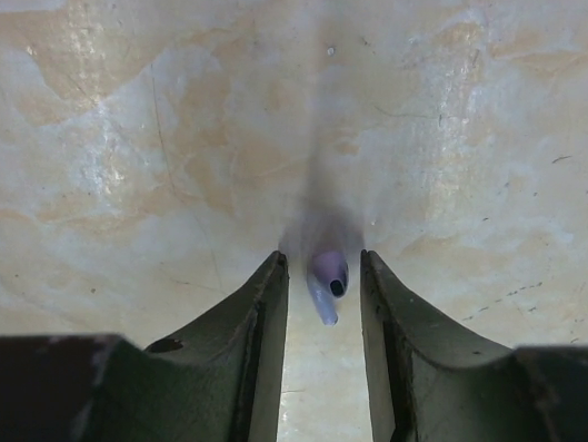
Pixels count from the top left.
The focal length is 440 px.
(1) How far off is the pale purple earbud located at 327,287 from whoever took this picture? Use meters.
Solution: 0.147
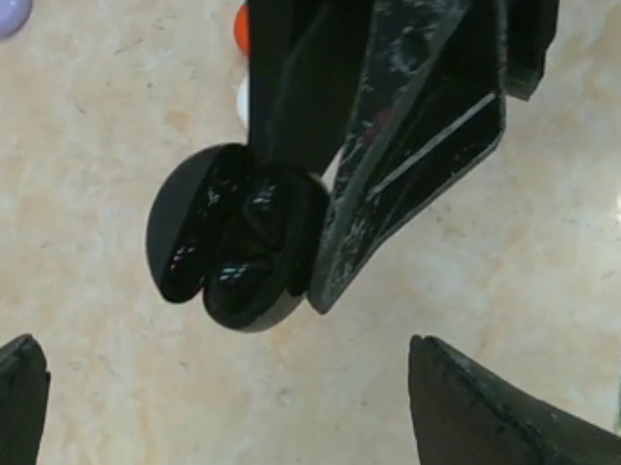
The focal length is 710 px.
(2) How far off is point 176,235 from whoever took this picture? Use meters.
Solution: 0.182
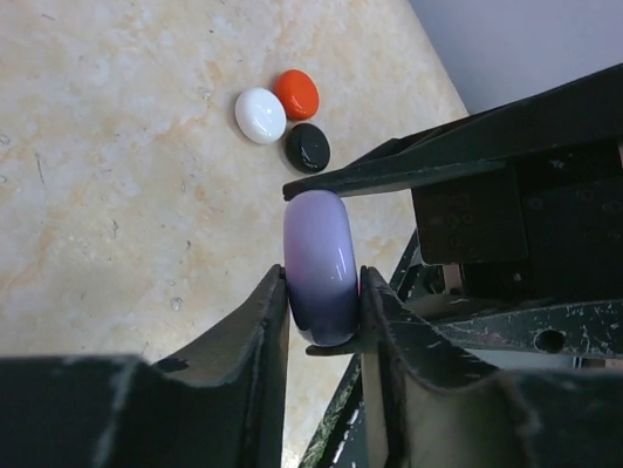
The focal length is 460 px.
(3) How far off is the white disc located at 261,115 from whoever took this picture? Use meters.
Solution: 0.386
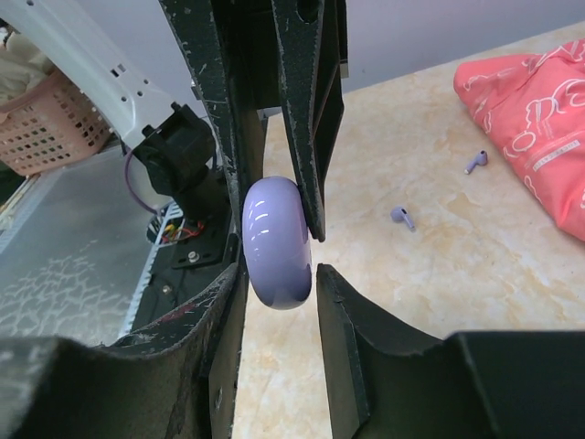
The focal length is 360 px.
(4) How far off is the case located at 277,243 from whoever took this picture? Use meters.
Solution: 0.113
